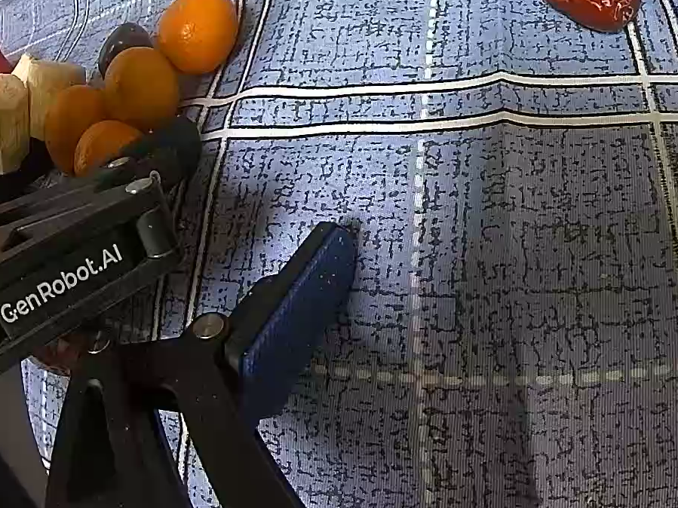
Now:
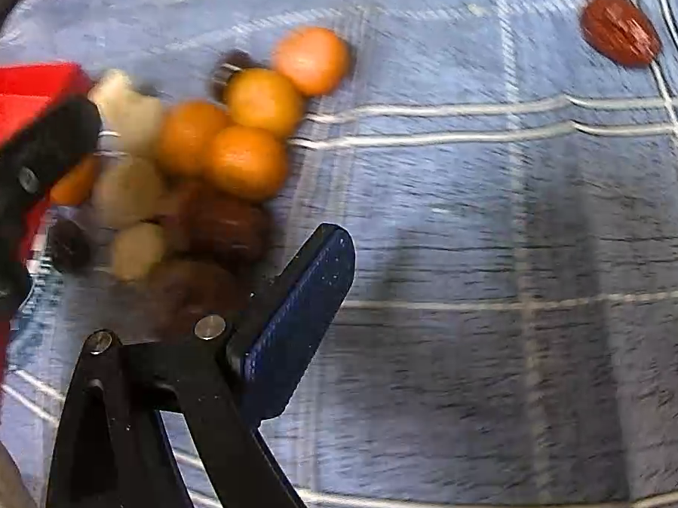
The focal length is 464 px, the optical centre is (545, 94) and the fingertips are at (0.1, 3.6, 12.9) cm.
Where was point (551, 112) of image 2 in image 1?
[476, 93]
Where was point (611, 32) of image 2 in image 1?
out of view
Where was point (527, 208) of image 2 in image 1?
[429, 236]
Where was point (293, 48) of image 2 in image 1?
[175, 14]
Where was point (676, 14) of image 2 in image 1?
out of view
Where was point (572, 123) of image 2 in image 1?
[501, 109]
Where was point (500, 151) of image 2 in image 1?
[401, 148]
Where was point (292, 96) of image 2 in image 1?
[169, 75]
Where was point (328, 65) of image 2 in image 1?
[210, 34]
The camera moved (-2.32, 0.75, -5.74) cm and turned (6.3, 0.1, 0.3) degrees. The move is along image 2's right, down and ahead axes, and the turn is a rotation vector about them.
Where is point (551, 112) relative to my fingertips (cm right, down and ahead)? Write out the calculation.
In image 1: (476, 93)
Lens distortion: small
Corrected for the turn = (476, 93) rotated by (-6.3, -0.1, -0.3) degrees = (475, 145)
Shift in x = 475 - 551 = -76 px
Pixels from centre = 475 - 545 = -70 px
Depth = (focal length * move right - pixels from centre * move ahead) / shift = (464 * (-2.32) - (-70) * (-5.74)) / (-76) = (-1076.48 - 401.8) / (-76) = -1478.28 / (-76) = 19.5 cm
Right of the camera = (x - centre x) * depth / focal length = (551 - 545) * 19.5 / 464 = 0.3 cm
Down from the camera = (y - centre y) * depth / focal length = (112 - 94) * 19.5 / 464 = 0.8 cm
From the fingertips = (right, down, depth) - fingertips = (0.3, 0.8, 19.5) - (0.1, 3.6, 12.9) = (0.2, -2.8, 6.6) cm
Between the fingers? no
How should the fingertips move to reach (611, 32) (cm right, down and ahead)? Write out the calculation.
In image 1: out of view, so can't triangulate
Depth: about 21.0 cm
Right of the camera = (x - centre x) * depth / focal length = (611 - 545) * 21.0 / 464 = 3.0 cm
Down from the camera = (y - centre y) * depth / focal length = (32 - 94) * 21.0 / 464 = -2.8 cm
From the fingertips = (right, down, depth) - fingertips = (3.0, -2.8, 21.0) - (0.1, 3.6, 12.9) = (2.9, -6.4, 8.1) cm
Between the fingers? no
